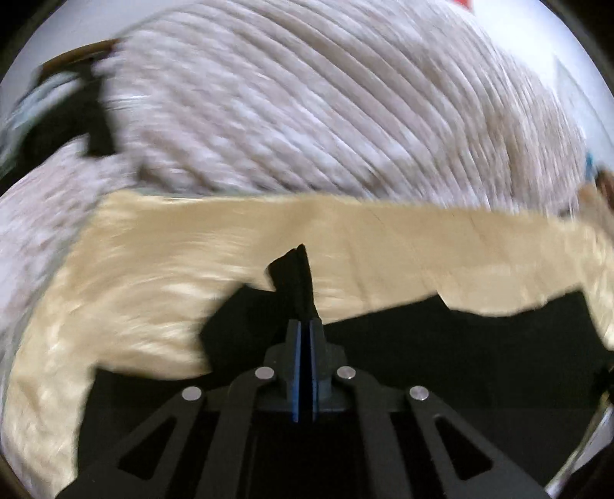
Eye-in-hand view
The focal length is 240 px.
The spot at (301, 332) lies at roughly 4.5 inches from the camera.
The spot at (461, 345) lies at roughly 6.5 inches from the camera.
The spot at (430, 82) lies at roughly 10.5 inches from the camera.
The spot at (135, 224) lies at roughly 11.2 inches from the camera.
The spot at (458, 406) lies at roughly 5.0 inches from the camera.
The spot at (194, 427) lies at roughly 2.0 inches from the camera.
